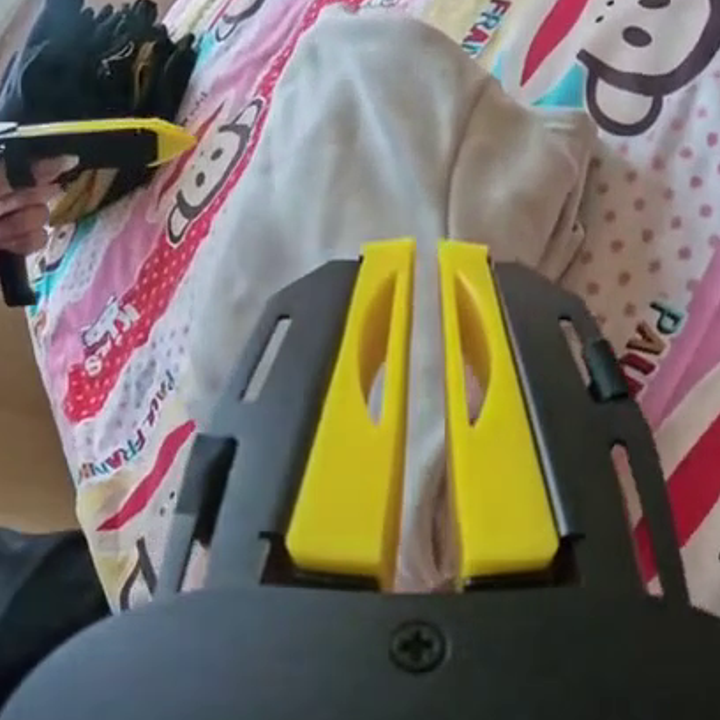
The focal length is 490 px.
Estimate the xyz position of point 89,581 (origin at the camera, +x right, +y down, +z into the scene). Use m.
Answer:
(-0.285, 0.240, 0.463)

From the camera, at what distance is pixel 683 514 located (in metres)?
0.225

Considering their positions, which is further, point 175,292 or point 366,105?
point 175,292

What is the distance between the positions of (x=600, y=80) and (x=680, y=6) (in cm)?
9.4

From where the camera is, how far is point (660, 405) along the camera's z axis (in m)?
0.246

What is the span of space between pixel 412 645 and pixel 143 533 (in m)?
0.468

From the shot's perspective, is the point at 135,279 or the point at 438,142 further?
the point at 135,279

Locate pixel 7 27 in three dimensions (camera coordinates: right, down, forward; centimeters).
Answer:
(-102.8, -85.8, 98.0)

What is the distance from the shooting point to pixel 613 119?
28.0 cm

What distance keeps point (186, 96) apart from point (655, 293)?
729 mm

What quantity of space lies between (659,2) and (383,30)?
22.1 centimetres

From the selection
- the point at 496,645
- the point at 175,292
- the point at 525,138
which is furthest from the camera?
the point at 175,292

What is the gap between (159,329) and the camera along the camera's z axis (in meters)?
0.544

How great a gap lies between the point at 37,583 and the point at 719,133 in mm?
675

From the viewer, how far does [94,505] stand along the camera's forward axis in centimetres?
46.9

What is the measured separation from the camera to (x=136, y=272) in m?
0.621

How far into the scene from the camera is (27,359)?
61.51 inches

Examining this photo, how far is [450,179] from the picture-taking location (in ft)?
0.829

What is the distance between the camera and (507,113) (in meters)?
0.250

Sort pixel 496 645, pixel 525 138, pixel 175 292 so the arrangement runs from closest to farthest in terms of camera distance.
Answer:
pixel 496 645 < pixel 525 138 < pixel 175 292

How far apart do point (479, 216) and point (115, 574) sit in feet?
1.485

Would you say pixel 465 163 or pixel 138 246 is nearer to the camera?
pixel 465 163

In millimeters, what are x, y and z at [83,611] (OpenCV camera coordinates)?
(-279, 261, 434)
